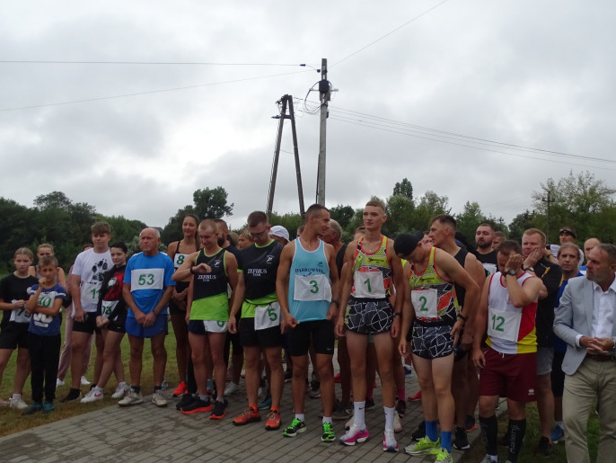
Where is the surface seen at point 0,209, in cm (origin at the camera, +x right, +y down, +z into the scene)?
(-3403, -233, 6030)

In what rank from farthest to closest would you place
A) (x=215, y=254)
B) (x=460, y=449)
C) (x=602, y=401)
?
(x=215, y=254) → (x=460, y=449) → (x=602, y=401)

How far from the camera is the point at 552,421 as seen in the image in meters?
5.03

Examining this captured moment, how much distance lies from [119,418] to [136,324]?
1108 mm

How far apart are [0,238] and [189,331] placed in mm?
63687

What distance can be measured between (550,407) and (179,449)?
3.46 m

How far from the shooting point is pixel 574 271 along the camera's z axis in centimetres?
531

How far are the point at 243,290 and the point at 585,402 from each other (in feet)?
11.0

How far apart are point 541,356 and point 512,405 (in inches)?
30.4

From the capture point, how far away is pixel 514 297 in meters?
4.36

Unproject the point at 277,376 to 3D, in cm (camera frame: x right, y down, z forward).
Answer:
(-32, 150, 559)

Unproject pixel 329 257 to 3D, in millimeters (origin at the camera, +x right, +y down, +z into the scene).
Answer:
(219, 275, 5601)

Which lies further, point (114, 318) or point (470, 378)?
point (114, 318)

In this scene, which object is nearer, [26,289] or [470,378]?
[470,378]

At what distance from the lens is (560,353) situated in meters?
5.19

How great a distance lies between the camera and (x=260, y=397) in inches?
260

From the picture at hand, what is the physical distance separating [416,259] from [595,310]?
1.44 meters

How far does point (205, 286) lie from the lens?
6065mm

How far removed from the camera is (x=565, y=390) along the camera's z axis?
4.21 meters

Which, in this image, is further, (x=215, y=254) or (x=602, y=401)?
(x=215, y=254)

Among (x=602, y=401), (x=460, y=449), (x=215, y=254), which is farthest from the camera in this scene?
(x=215, y=254)

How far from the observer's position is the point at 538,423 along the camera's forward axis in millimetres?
5904

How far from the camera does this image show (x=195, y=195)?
197ft
